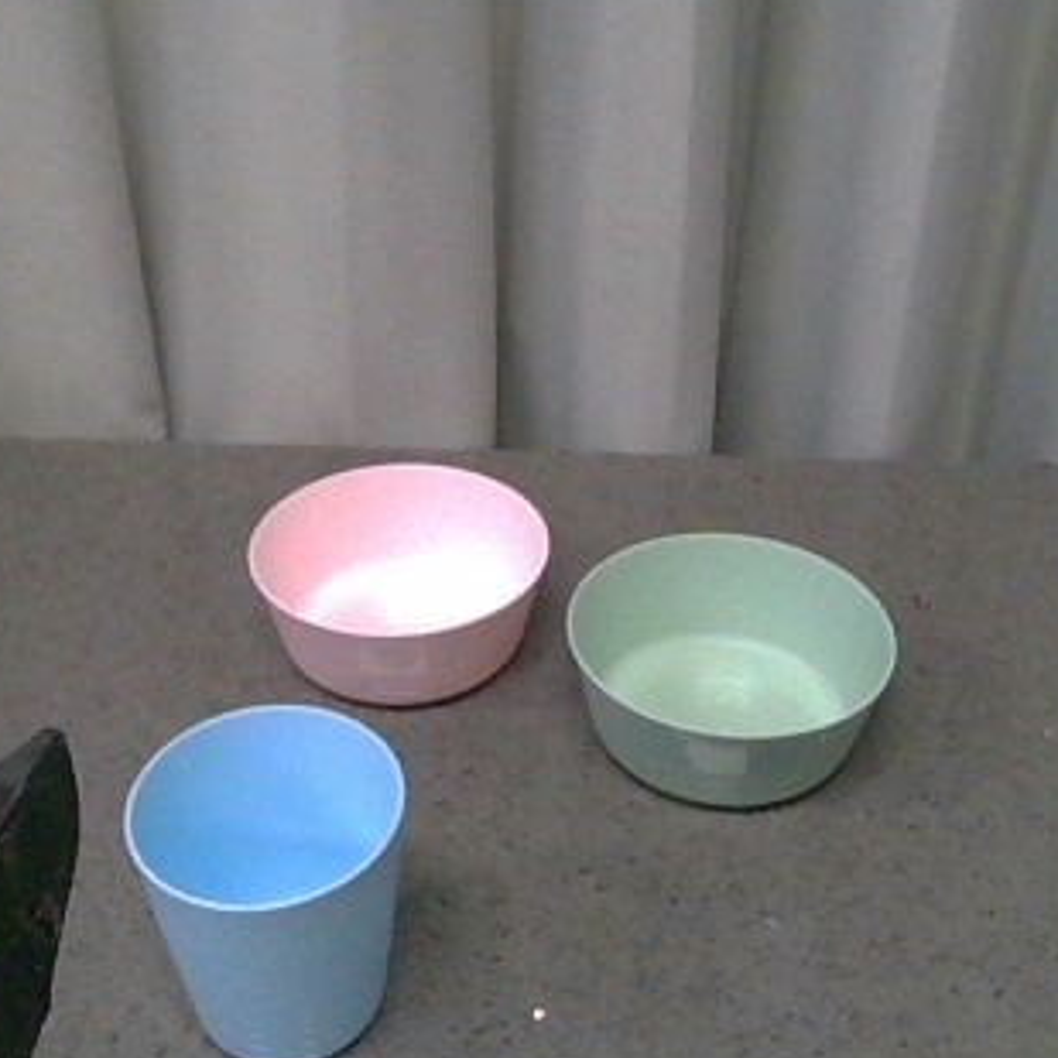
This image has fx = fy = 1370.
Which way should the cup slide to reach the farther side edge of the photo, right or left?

Right

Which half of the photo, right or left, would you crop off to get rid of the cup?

Left

